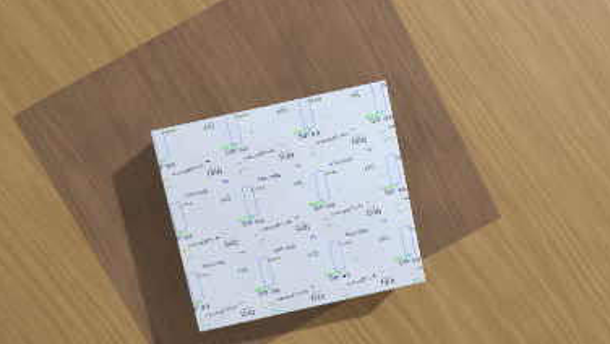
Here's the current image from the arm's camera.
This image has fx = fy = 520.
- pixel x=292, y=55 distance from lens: 16.3 in
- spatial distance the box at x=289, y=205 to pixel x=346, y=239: 1.9 in
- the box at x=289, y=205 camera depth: 15.1 in
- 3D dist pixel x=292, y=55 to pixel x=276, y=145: 3.2 in
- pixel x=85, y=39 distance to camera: 16.2 in
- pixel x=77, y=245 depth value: 16.4 in
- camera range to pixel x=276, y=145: 15.0 in
